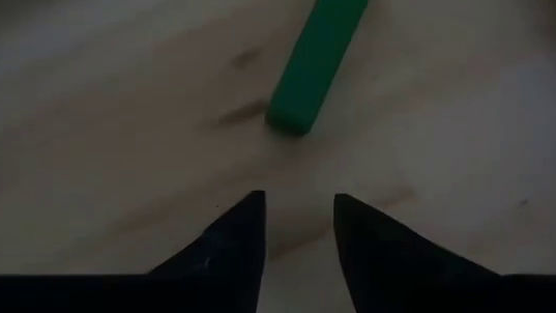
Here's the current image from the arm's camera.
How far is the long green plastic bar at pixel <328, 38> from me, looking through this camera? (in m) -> 0.114 metres from the camera.
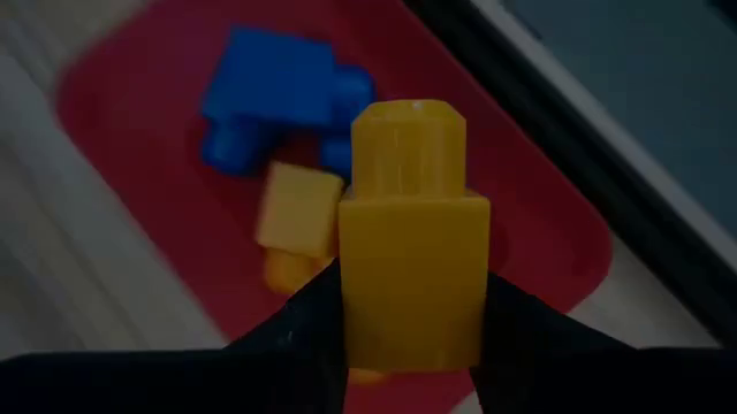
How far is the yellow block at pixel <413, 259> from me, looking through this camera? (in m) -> 0.080 metres from the camera.
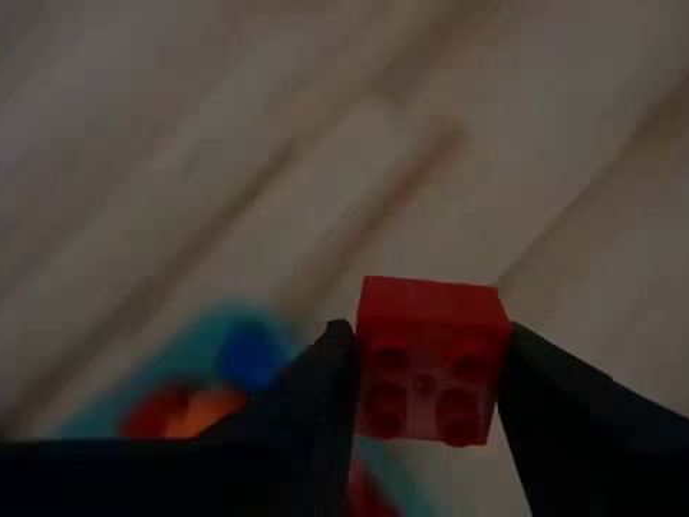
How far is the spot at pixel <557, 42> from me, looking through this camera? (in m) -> 0.270 metres from the camera.
